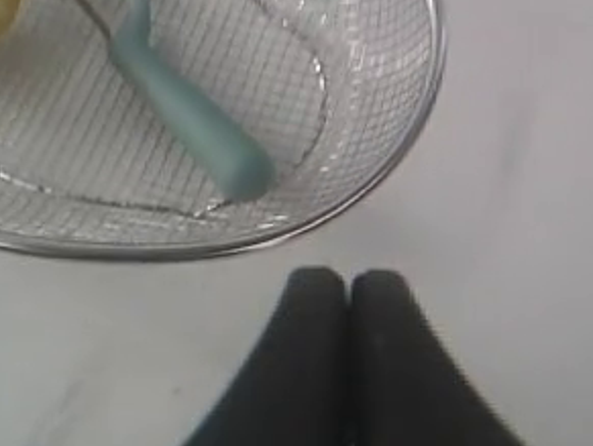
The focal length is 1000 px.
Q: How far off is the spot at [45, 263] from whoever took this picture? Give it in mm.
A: 428 mm.
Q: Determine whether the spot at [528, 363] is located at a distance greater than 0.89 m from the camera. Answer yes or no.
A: No.
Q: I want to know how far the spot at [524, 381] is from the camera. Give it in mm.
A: 406 mm.
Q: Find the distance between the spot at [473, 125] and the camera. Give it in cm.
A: 45 cm.
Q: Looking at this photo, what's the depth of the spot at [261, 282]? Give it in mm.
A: 425 mm.
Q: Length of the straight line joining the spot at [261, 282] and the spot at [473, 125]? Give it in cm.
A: 12 cm.
